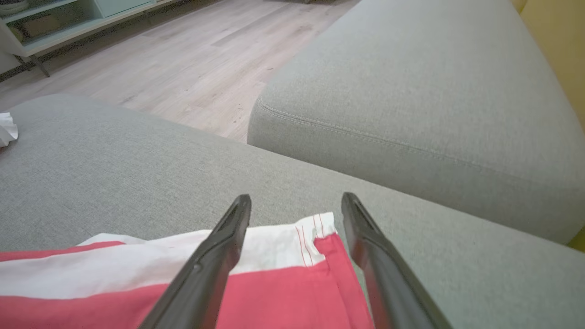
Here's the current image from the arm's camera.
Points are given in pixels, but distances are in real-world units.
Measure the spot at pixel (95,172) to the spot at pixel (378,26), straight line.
0.666 metres
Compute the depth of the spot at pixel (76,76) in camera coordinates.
1.351 metres
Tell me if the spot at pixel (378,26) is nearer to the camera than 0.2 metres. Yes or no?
no
